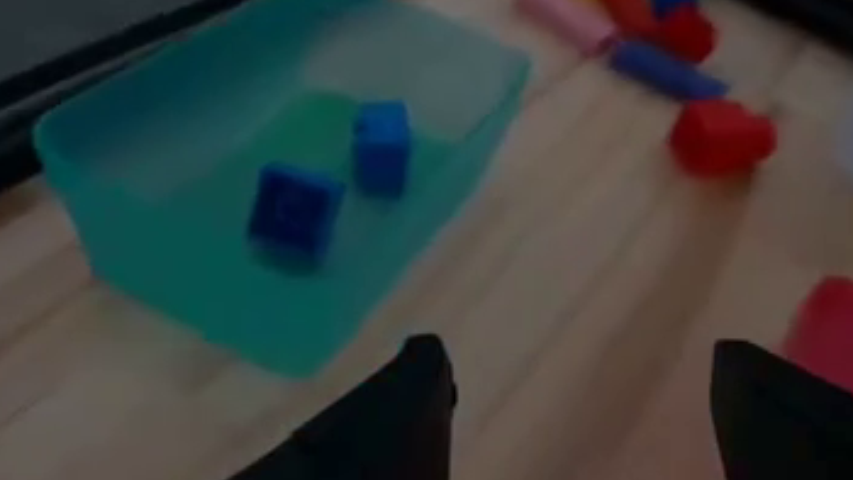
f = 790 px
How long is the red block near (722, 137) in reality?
6.2 cm
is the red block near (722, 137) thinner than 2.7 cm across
nope
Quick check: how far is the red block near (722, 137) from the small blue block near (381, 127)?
19.4 cm
